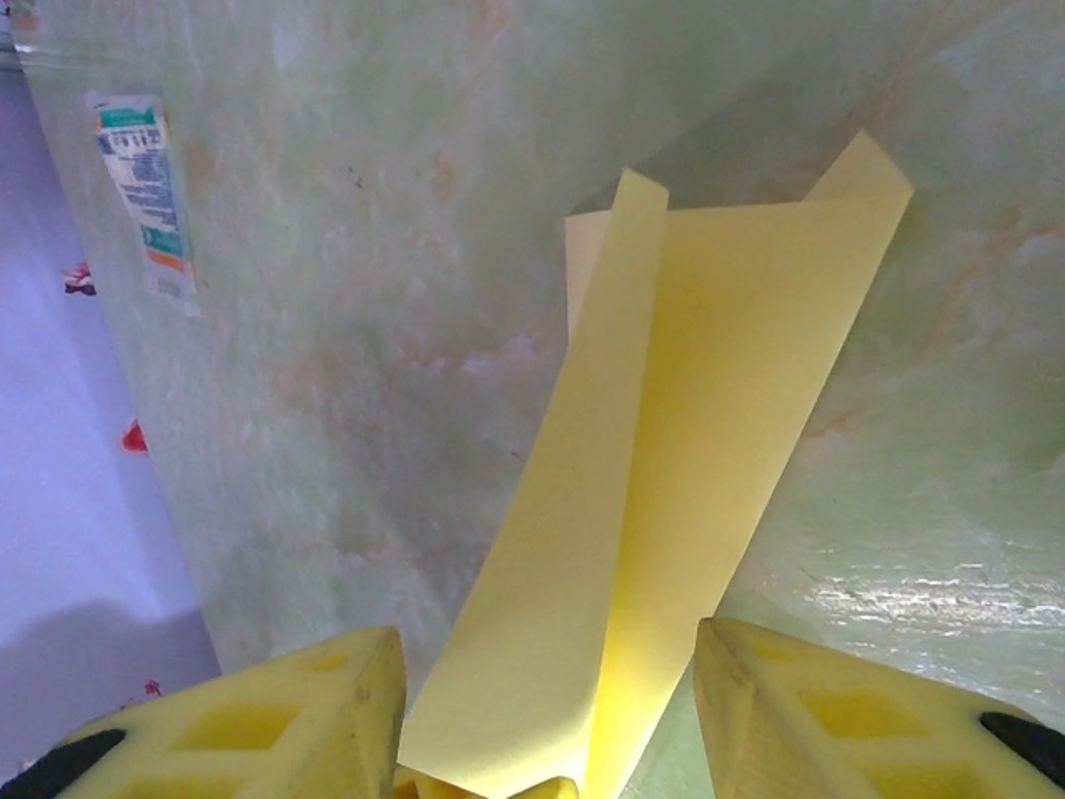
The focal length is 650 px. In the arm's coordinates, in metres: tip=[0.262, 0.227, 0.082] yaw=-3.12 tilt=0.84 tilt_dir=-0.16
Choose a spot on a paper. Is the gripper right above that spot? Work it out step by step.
Paper: at (683, 403)
Going straight down, the gripper lands at: (788, 502)
Error right in the image ≈ -0.021 m
Error up in the image ≈ 0.019 m
Image right, in the arm's axes = (cos(yaw), sin(yaw)) = (cos(-3.12), sin(-3.12)) = (-1.000, -0.022)
Image up, in the arm's axes = (-sin(yaw), cos(yaw)) = (0.022, -1.000)
Move = error right · image right + error up · image up = -0.021 · (-1.000, -0.022) + 0.019 · (0.022, -1.000) = (0.021, -0.019) m
New position = tip + move = (0.262, 0.227) + (0.021, -0.019) = (0.283, 0.208) m
Distance to move = √(0.021² + (-0.019)²) = 0.028 m
Lined up (within 0.02 m)? 0.028 ≥ 0.02, so no
